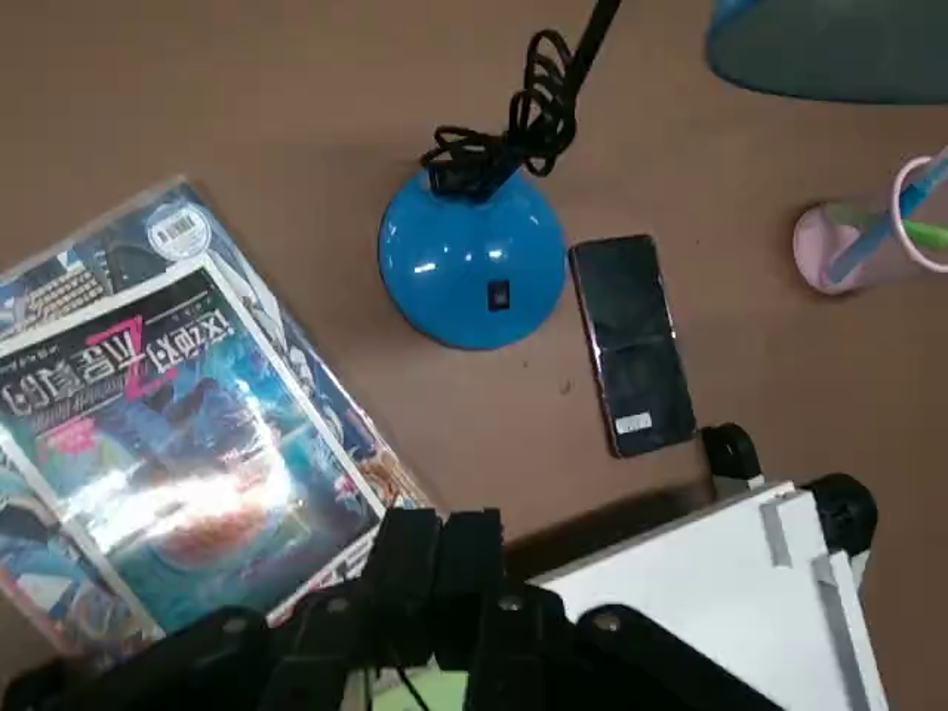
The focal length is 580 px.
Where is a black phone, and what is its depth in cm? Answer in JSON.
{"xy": [616, 274], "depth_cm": 44.8}
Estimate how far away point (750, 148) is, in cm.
50.6
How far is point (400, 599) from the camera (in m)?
0.106
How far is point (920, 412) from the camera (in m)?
0.540
